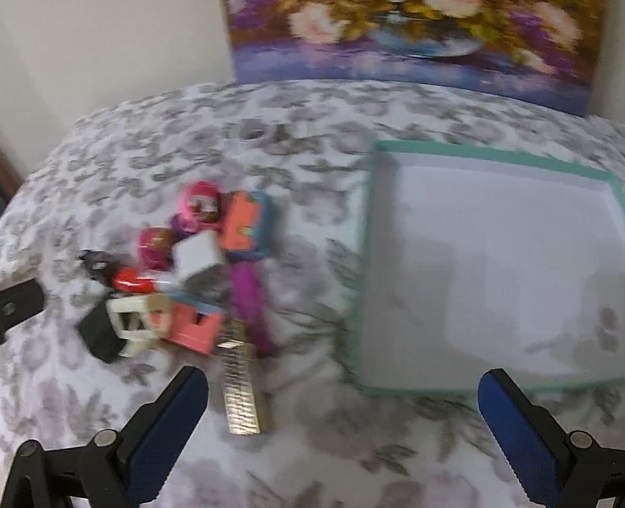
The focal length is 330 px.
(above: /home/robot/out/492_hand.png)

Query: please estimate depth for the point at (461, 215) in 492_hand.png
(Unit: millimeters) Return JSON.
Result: {"value_mm": 273}
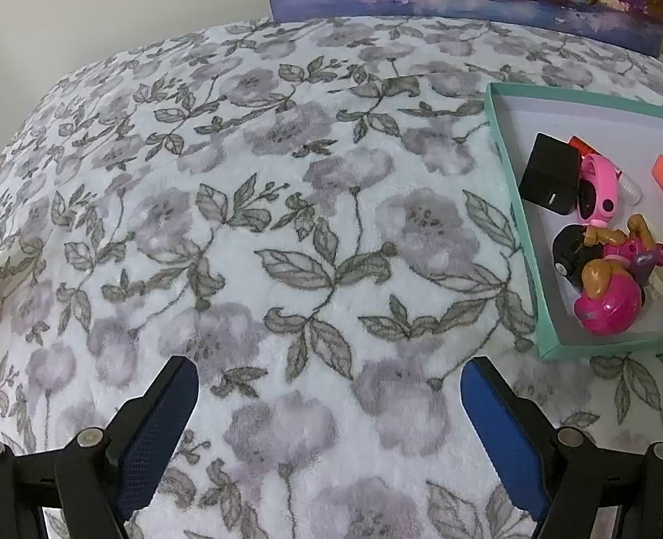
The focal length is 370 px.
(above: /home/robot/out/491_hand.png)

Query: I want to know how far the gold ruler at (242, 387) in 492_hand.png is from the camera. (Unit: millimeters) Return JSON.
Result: {"value_mm": 203}
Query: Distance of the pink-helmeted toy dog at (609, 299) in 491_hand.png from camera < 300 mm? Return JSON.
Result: {"value": true}
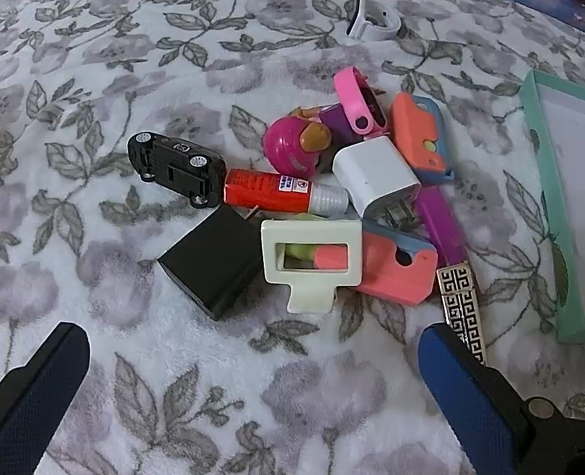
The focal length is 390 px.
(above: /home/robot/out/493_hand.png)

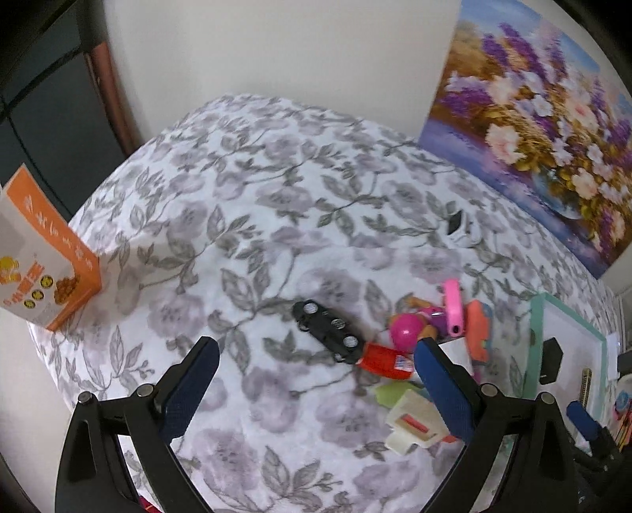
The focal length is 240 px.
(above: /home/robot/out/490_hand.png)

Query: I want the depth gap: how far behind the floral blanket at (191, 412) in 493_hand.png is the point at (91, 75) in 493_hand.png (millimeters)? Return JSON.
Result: {"value_mm": 105}
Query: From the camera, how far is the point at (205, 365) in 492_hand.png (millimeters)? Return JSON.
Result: {"value_mm": 232}
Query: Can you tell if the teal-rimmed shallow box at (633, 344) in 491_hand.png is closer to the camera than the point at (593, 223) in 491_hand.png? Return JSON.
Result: {"value": true}
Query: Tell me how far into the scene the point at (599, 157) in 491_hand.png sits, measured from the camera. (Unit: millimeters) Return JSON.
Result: {"value_mm": 199}
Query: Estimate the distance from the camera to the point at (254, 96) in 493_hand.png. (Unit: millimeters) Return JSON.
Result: {"value_mm": 285}
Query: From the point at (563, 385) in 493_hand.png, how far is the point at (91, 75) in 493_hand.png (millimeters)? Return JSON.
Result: {"value_mm": 451}
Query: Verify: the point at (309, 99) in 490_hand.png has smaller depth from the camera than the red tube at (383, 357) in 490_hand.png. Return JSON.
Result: {"value": false}
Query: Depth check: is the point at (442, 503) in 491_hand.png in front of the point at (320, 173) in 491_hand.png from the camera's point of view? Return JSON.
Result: {"value": true}
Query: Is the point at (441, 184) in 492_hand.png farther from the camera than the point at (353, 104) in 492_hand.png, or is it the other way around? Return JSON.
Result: {"value": "point at (353, 104) in 492_hand.png"}
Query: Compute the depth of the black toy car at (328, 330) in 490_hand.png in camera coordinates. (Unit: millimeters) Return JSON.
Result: {"value_mm": 201}
